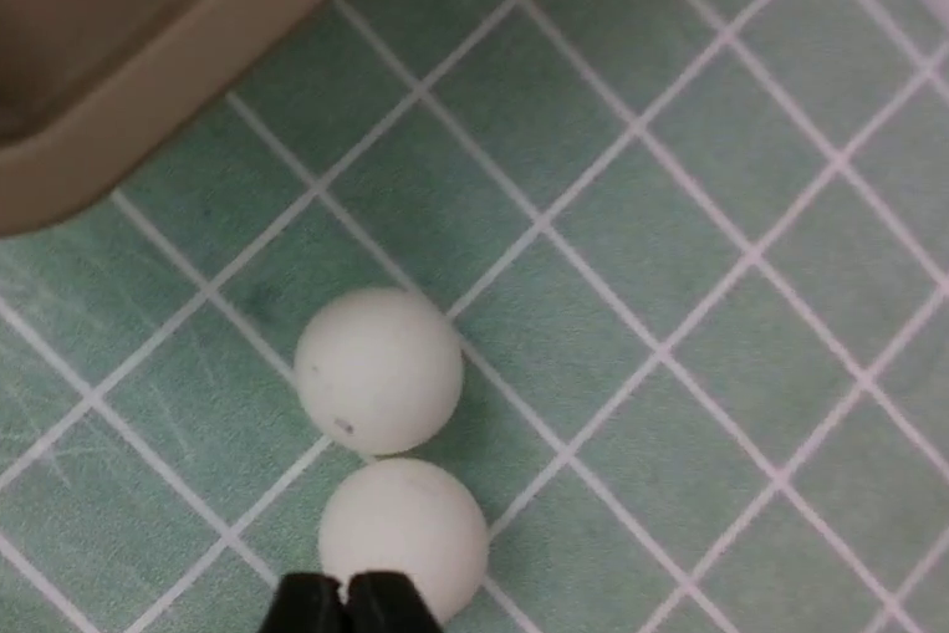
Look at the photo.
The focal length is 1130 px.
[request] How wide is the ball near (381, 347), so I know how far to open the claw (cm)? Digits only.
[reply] 3.9
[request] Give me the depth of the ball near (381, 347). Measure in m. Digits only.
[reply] 0.253
